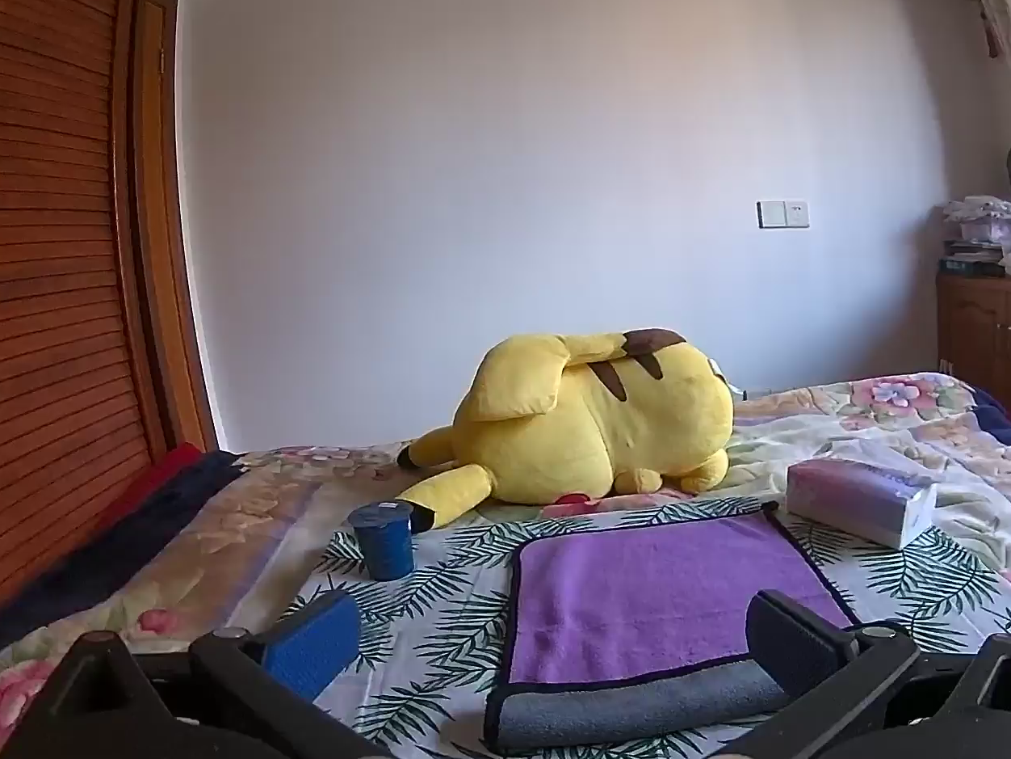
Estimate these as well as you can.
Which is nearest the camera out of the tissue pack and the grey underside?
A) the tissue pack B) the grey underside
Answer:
B)
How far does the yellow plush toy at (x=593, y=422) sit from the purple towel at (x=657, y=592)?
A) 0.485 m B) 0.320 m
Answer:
B)
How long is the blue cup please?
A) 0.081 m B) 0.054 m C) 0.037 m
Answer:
A)
